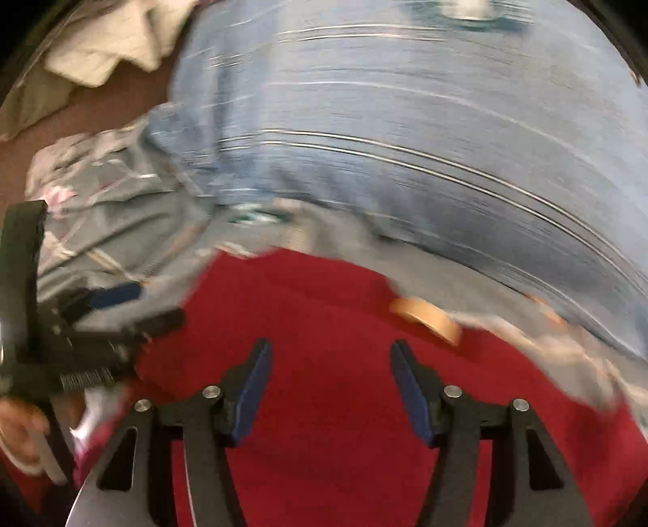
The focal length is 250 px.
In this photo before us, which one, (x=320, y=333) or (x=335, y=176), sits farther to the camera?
(x=335, y=176)

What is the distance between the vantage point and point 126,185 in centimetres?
26.5

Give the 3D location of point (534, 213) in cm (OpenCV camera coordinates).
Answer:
(21.4, -6.7, 18.6)

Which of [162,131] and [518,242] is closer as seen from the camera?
[518,242]

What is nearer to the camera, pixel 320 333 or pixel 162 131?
pixel 320 333

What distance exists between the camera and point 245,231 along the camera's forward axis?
310 mm

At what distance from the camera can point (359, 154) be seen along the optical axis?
0.252m

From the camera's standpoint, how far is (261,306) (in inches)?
8.03

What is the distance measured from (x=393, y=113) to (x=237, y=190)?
10.49 inches

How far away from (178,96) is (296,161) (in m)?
0.324

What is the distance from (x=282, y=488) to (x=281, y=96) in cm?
39.5

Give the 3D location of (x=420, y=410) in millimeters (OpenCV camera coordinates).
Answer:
(31, 46, 72)

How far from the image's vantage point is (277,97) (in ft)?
0.852

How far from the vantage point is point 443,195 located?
0.232m

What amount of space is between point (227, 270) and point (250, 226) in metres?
0.124

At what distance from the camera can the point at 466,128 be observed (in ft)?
0.621

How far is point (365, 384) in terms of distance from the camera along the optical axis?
158 mm

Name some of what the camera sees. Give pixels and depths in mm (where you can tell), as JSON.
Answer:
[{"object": "tan label", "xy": [429, 314], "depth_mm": 192}, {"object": "grey patterned bedsheet", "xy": [122, 227], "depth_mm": 260}, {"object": "dark red garment", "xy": [324, 304], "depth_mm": 205}, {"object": "large blue plaid pillow", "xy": [405, 122], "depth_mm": 215}, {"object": "white cloth", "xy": [109, 45]}]
